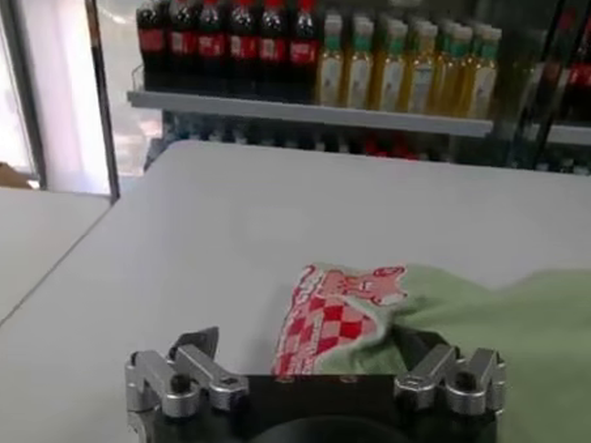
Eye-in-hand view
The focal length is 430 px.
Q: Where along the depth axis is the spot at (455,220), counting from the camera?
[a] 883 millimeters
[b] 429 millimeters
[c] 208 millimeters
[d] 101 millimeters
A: b
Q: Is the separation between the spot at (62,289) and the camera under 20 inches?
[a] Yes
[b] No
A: a
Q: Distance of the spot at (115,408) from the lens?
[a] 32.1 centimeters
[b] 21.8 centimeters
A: b
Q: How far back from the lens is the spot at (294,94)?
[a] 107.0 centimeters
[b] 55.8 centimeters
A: a
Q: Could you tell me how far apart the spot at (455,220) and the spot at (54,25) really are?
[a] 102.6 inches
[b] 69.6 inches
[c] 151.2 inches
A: b
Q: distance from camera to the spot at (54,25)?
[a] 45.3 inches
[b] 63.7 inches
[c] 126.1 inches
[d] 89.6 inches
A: b
